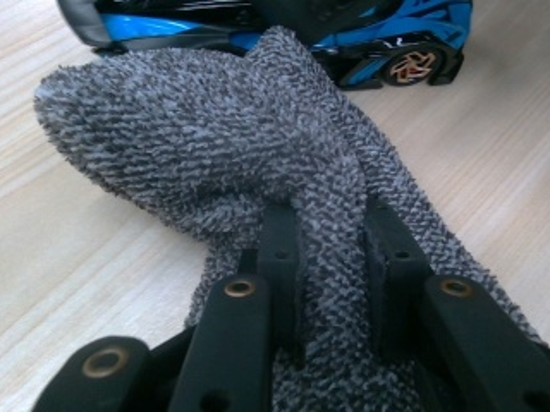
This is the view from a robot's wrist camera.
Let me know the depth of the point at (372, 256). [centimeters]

7.7 cm.

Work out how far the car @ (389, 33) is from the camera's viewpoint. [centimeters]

13.3 cm.

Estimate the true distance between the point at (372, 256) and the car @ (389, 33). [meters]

0.094 m.

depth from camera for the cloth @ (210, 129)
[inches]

3.0 in.

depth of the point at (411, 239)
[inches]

3.0 in.

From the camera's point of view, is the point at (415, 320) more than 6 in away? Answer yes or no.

No.

